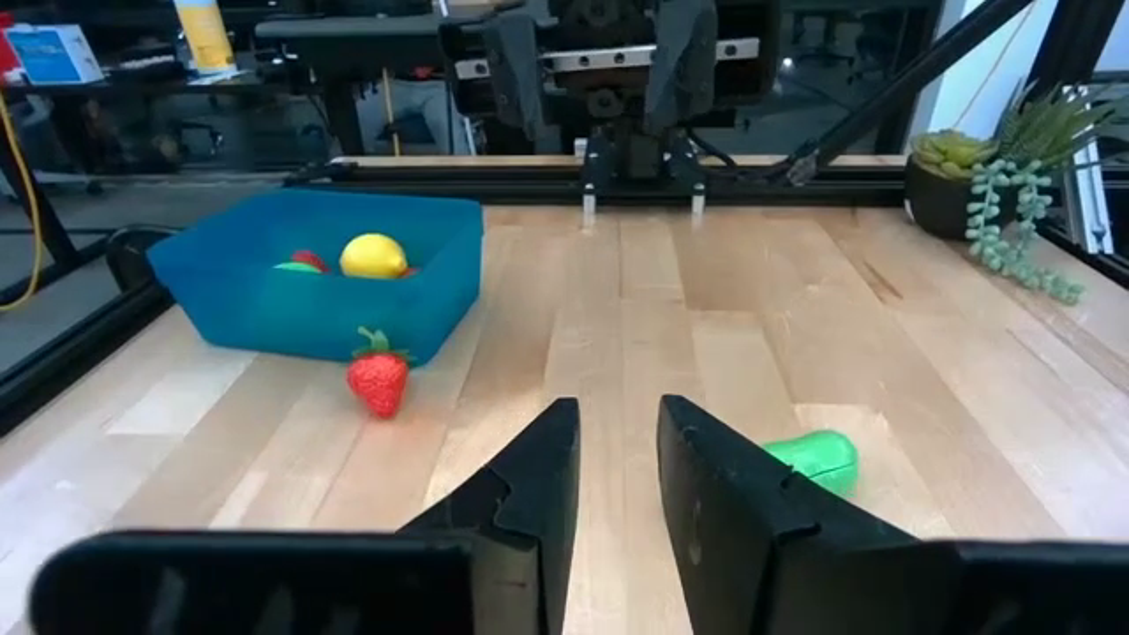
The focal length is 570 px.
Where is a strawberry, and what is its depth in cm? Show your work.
Position in the image: (378, 369)
Edge pixels: (350, 366), (406, 382)
Span in the image = √((406 − 350)² + (382 − 366)²) = 58 px
Real span ≈ 3.1 cm
Depth = focal length × real span ÷ span in the image = 570 × 3.1 ÷ 58 = 30.5 cm
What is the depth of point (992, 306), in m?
0.399
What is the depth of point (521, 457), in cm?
7.7
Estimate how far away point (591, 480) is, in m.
0.271
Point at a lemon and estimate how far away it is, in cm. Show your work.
Position in the image: (374, 258)
Edge pixels: (343, 255), (404, 255)
Span in the image = 404 − 343 = 61 px
Real span ≈ 4.3 cm
Depth = focal length × real span ÷ span in the image = 570 × 4.3 ÷ 61 = 40.2 cm
